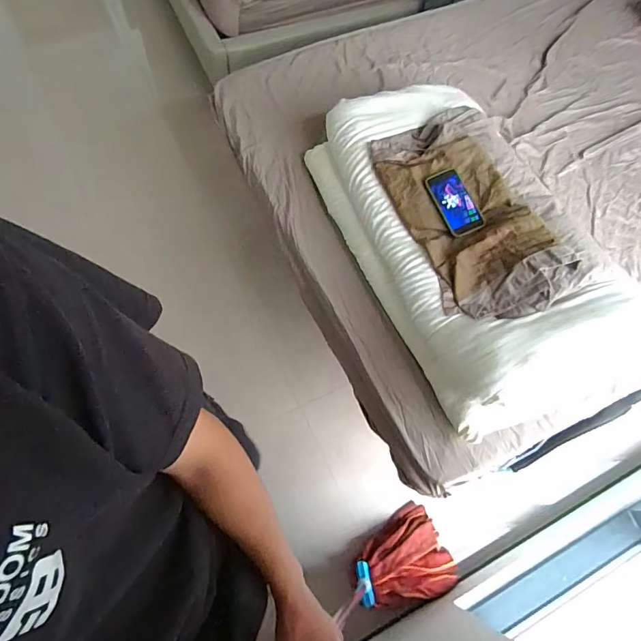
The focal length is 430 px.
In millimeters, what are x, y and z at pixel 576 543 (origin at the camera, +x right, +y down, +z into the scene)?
(748, 650, 1252)

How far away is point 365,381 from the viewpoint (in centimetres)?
107.1

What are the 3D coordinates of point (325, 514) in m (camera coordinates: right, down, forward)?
(0.017, 0.657, 1.452)

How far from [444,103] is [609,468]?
1.393 m

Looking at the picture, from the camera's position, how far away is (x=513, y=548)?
4.404 feet

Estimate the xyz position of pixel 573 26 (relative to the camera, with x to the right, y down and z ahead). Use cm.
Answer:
(91.7, -106.8, 155.5)

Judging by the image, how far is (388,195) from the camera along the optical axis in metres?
1.042

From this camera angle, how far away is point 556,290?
2.833 feet

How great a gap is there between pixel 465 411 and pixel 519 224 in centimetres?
42.1

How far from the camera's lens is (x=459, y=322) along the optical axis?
91.1 centimetres

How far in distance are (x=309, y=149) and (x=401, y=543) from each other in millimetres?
1202

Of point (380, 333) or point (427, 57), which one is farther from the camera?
point (427, 57)

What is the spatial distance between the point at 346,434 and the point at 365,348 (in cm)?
51.2

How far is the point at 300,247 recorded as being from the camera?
4.073 ft

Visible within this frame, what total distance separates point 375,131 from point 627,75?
1036mm

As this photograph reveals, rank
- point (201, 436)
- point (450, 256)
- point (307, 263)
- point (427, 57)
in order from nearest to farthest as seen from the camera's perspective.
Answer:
point (201, 436)
point (450, 256)
point (307, 263)
point (427, 57)

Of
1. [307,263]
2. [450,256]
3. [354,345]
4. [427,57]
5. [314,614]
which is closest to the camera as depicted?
[314,614]

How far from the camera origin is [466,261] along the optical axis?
0.943 metres

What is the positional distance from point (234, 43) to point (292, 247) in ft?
3.612

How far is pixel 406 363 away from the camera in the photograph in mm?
1069

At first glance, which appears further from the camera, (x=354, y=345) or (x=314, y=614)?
(x=354, y=345)

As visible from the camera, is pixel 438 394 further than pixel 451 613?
No

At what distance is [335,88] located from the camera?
52.70 inches
